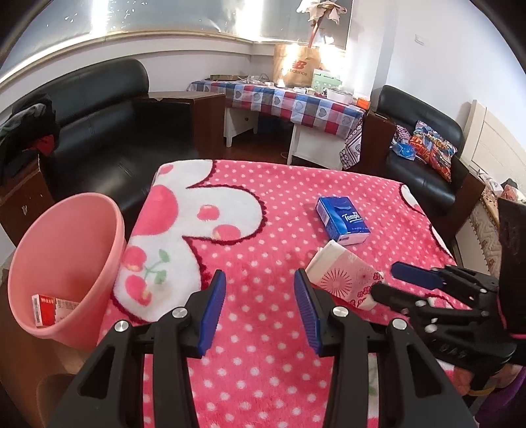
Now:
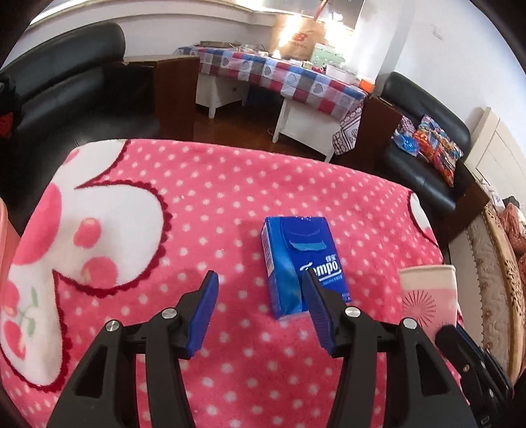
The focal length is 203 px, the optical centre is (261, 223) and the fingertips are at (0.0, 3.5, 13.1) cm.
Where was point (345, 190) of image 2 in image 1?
[356, 185]
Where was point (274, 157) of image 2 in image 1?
[312, 169]
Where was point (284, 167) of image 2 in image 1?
[319, 175]
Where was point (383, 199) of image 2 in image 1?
[380, 189]
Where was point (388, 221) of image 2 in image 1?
[385, 201]
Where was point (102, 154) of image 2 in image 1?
[197, 168]
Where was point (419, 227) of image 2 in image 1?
[409, 204]
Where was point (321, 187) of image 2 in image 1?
[342, 184]
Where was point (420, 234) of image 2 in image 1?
[410, 209]
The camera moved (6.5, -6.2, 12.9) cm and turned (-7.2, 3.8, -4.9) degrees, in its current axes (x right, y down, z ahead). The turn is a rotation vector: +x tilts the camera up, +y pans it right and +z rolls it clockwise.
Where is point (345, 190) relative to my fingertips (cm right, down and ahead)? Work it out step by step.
In image 1: (356, 185)
Lens distortion: too large to triangulate
Depth by eye ≈ 22.2 cm
Right of the camera ≈ 9.9 cm
Down from the camera ≈ -3.9 cm
From the fingertips = (right, down, depth) - fingertips = (9.9, -3.9, 22.2) - (0.0, 3.5, 13.1) = (9.9, -7.4, 9.1) cm
Would closing now pinch that exact spot? no
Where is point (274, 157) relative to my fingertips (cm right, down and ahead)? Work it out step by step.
In image 1: (312, 169)
Lens distortion: too large to triangulate
Depth by eye ≈ 21.7 cm
Right of the camera ≈ 1.5 cm
Down from the camera ≈ -7.4 cm
From the fingertips = (right, down, depth) - fingertips = (1.5, -7.4, 21.7) - (0.0, 3.5, 13.1) = (1.5, -10.9, 8.6) cm
Would closing now pinch that exact spot? no
